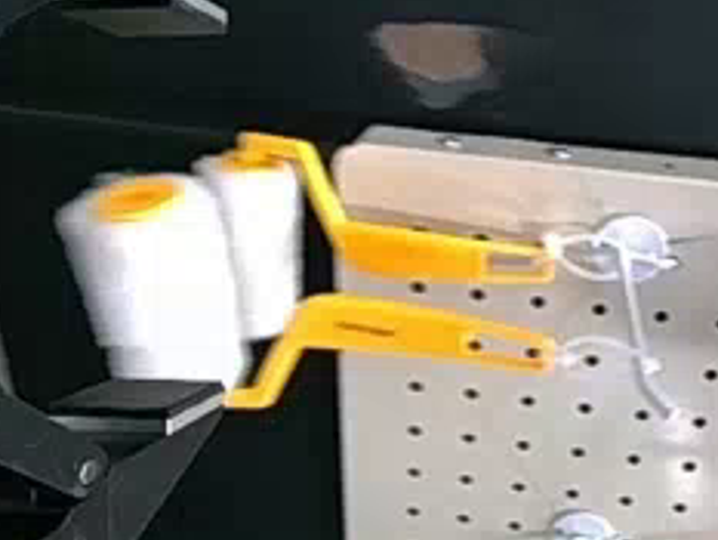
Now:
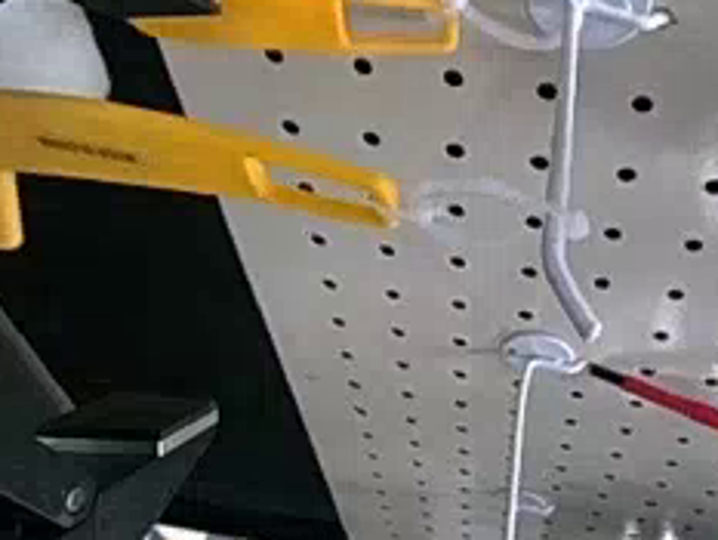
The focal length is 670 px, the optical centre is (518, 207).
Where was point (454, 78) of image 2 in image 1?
[539, 301]
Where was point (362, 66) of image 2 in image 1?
[477, 295]
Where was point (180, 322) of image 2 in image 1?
[250, 531]
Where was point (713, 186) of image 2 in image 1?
[710, 374]
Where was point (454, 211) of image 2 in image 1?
[526, 401]
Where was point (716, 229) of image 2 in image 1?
[714, 408]
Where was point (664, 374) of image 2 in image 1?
out of view
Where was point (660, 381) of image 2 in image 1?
out of view
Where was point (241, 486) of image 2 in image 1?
out of view
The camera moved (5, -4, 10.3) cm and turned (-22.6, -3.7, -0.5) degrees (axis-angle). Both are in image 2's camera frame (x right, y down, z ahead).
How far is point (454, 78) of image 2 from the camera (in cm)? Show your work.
Match in image 1: (539, 301)
Lens distortion: small
With the camera's turn undone = (539, 301) rotated by (22.6, 3.7, 0.5) degrees = (584, 32)
Shift in x = 584 - 454 = 130 px
Pixels from centre = 584 - 518 = 66 px
Depth = (focal length · move right - pixels from centre · move ahead) / shift = (670 · 5 - 66 · 10.3) / 130 = (3350 - 679.8) / 130 = 2670.2 / 130 = 20.5 cm
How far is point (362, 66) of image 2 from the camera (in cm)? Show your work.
Match in image 1: (477, 295)
Lens distortion: small
With the camera's turn undone = (477, 295) rotated by (22.6, 3.7, 0.5) degrees = (521, 26)
Shift in x = 521 - 362 = 159 px
Pixels from centre = 521 - 518 = 3 px
Depth = (focal length · move right - pixels from centre · move ahead) / shift = (670 · 5 - 3 · 10.3) / 159 = (3350 - 30.9) / 159 = 3319.1 / 159 = 20.9 cm
